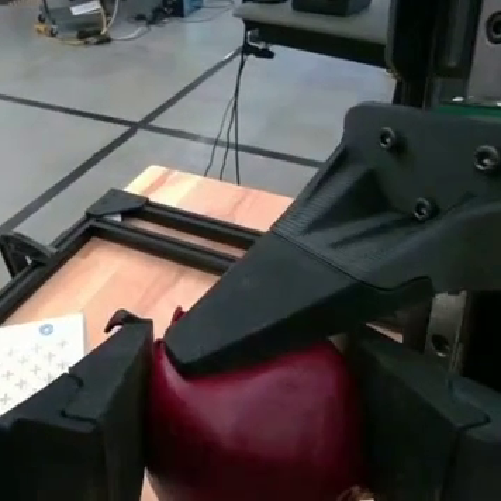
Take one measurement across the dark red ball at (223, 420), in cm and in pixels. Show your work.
True size ≈ 3.8 cm
Edge pixels: (148, 420), (359, 420)
Size in pixels = 359 - 148 = 211 px
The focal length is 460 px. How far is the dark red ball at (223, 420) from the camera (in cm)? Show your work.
Depth = focal length * true size / size in pixels = 460 * 3.8 / 211 = 8.3 cm
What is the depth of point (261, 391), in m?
0.079
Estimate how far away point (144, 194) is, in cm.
63.5
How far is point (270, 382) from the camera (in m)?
0.080
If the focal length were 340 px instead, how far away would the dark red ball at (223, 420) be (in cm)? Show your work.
Depth = focal length * true size / size in pixels = 340 * 3.8 / 211 = 6.1 cm
